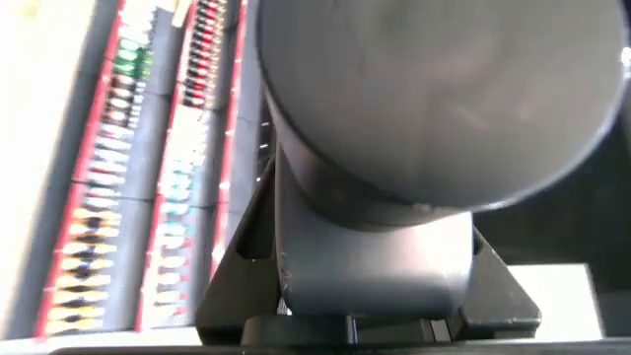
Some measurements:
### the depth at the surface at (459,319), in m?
0.076

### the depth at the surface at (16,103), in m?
0.400

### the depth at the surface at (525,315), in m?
0.074

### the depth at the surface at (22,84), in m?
0.408

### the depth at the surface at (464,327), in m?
0.073

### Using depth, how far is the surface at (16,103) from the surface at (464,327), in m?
0.539

